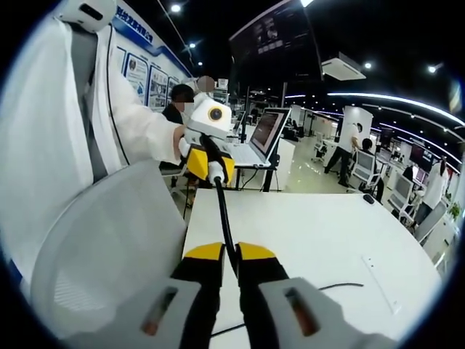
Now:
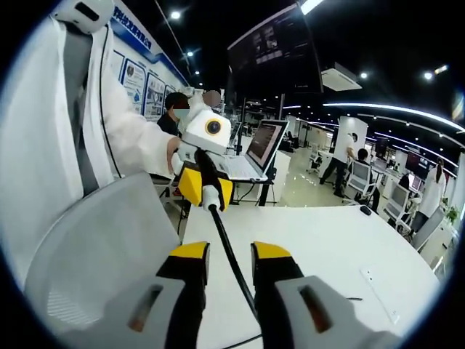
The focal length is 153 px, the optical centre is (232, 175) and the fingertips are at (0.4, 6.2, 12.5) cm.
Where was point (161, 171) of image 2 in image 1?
[168, 157]
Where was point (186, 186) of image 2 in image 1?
[193, 163]
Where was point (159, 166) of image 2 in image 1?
[166, 153]
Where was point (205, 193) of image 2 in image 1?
[210, 168]
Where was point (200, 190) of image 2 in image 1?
[207, 166]
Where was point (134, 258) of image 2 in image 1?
[141, 243]
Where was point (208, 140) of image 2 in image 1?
[212, 126]
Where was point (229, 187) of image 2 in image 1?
[232, 165]
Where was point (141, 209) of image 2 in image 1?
[148, 194]
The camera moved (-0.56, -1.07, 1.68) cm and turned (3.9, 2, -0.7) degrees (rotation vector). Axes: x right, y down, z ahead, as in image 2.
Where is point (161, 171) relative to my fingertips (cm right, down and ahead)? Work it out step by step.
Same point in image 1: (168, 157)
Lens distortion: small
With the camera's turn undone = (168, 157) rotated by (-3.9, -2, 0.7) degrees = (162, 166)
Shift in y = 166 - 171 = -5 px, too small to triangulate
Estimated depth ≈ 30.6 cm
Right of the camera ≈ -15.2 cm
Down from the camera ≈ -0.9 cm
Offset = (right, down, depth) - fingertips = (-15.2, -0.9, 30.6) - (0.4, 6.2, 12.5) = (-15.6, -7.1, 18.1) cm
Between the fingers? no
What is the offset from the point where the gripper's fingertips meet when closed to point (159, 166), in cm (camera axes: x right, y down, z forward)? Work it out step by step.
Same point in image 1: (166, 153)
Lens distortion: small
With the camera's turn undone = (166, 153) rotated by (-3.9, -2, 0.7) degrees = (160, 162)
Shift in y = 162 - 166 = -4 px, too small to triangulate
Estimated depth ≈ 30.1 cm
Right of the camera ≈ -15.5 cm
Down from the camera ≈ -1.8 cm
Offset = (right, down, depth) - fingertips = (-15.5, -1.8, 30.1) - (0.4, 6.2, 12.5) = (-15.9, -8.0, 17.6) cm
Between the fingers? no
